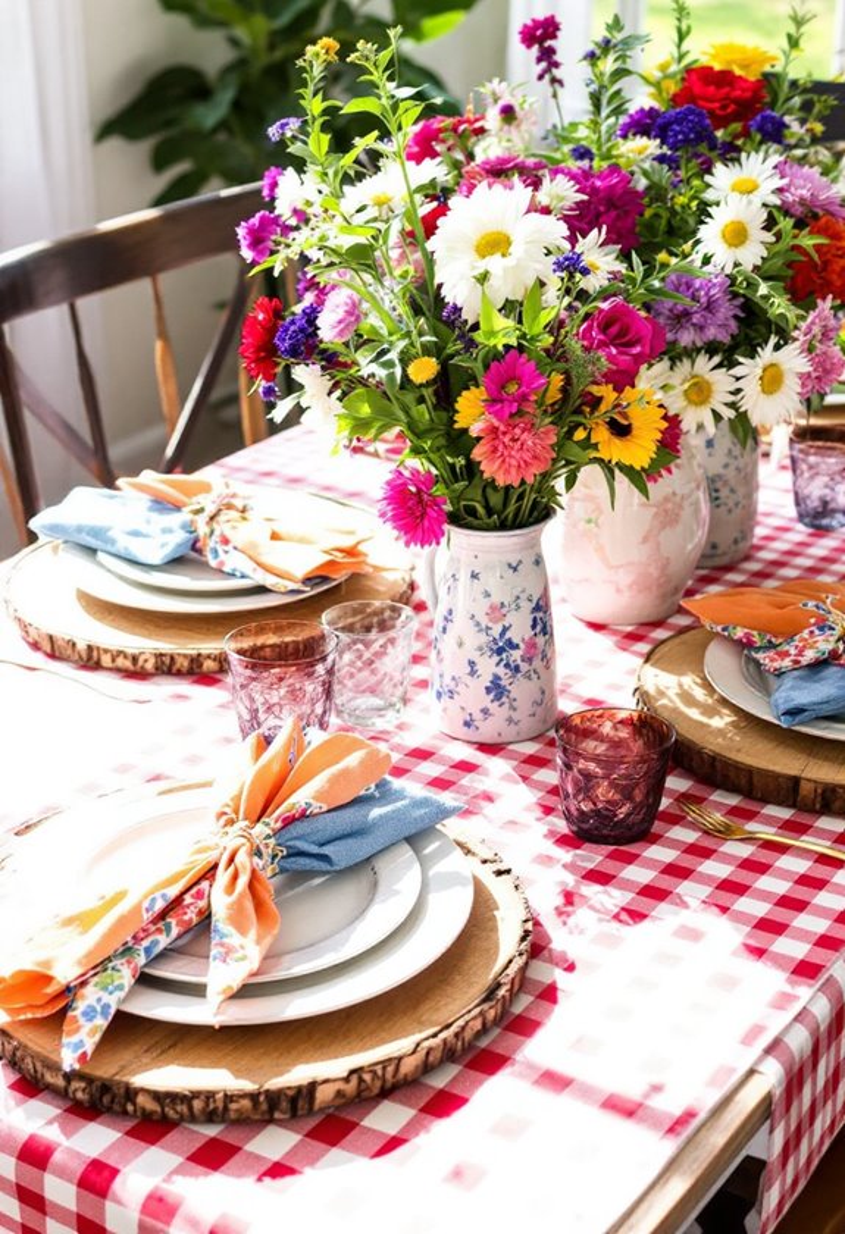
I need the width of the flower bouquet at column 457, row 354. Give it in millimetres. That'd be about 278 millimetres.
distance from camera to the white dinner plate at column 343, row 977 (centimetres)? That's 155.4 centimetres.
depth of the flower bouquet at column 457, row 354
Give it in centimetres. Looks like 177.2 centimetres.
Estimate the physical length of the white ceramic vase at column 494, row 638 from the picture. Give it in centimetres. My estimate is 15.4 centimetres.
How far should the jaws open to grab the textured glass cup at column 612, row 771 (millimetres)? 74 millimetres wide.
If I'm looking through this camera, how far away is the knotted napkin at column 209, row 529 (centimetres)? The depth is 212.1 centimetres.
